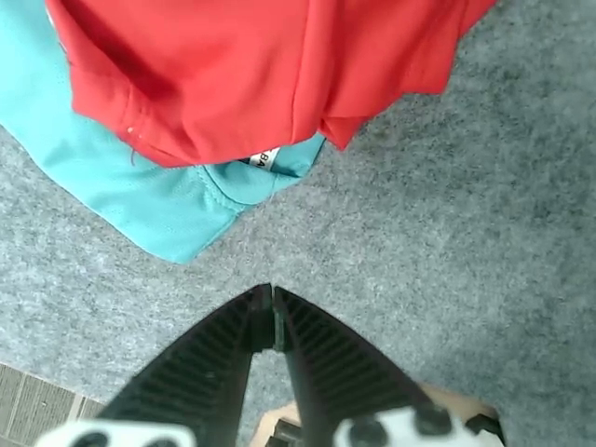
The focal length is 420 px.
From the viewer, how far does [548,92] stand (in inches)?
7.14

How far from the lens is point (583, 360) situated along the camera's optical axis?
0.710 feet

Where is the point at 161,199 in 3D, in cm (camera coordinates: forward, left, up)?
(17.4, 5.6, 1.0)

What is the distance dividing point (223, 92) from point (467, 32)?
11.3 centimetres

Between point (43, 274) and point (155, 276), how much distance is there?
59 millimetres

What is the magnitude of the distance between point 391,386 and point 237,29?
0.098 metres

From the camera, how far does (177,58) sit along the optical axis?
0.120 meters

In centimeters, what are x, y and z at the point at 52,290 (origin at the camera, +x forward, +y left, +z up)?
(21.9, 12.6, -3.4)

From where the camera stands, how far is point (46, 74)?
0.148 meters

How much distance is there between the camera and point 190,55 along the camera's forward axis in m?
0.119

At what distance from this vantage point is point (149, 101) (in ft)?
0.396

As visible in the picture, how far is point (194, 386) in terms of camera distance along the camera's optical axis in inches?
3.46

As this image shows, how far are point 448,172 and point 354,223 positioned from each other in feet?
0.158

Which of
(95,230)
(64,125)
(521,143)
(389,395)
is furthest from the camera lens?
(95,230)

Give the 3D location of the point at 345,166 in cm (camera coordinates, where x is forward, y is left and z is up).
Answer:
(19.3, -2.3, 2.7)

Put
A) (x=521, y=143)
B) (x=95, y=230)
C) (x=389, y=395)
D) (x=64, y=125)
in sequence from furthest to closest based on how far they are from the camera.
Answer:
(x=95, y=230)
(x=521, y=143)
(x=64, y=125)
(x=389, y=395)

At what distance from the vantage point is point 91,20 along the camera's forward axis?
11.6 centimetres

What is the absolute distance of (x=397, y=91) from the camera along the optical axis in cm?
17.3

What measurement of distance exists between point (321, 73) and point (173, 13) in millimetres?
45

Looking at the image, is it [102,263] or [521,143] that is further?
[102,263]

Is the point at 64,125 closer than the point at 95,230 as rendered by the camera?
Yes

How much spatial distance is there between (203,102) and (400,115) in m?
0.097

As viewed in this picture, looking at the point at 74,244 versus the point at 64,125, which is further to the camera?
the point at 74,244
